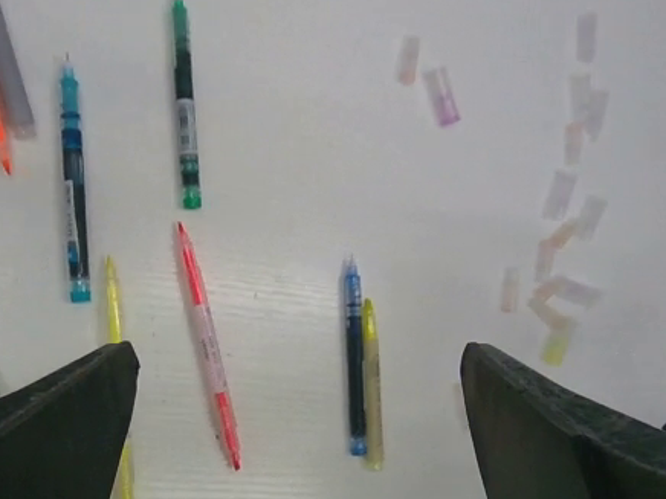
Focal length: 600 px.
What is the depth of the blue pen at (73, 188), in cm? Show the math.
Actual size ≈ 12.3 cm
Opposite edges: (67, 57), (79, 301)
Size in the image = √((79 - 67)² + (301 - 57)²) = 244 px
Distance from the camera = focal length · actual size / size in the image = 600 · 12.3 / 244 = 30.2 cm
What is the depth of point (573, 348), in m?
0.475
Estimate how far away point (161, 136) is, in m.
0.319
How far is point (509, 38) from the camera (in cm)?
46.2
